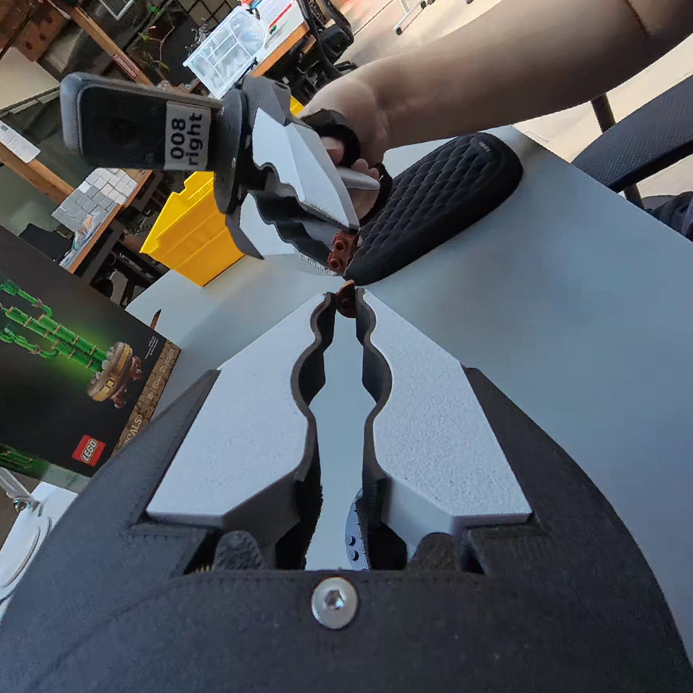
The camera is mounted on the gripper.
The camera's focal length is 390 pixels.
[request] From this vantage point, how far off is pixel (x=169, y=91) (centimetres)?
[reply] It's roughly 22.6 cm from the lens.
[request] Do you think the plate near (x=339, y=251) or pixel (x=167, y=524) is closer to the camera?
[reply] That would be pixel (x=167, y=524).
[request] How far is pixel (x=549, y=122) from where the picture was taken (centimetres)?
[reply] Somewhere near 153.8 cm.
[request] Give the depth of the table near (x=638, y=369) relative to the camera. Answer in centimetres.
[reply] Estimated at 18.9 cm.
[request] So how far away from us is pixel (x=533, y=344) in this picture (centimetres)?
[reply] About 23.0 cm.
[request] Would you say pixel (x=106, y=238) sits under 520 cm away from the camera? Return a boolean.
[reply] true
